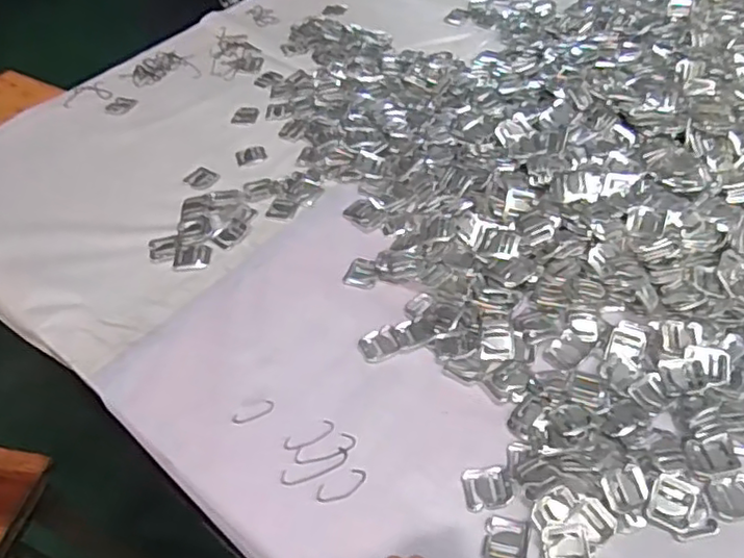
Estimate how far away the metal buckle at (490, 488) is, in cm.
46.9
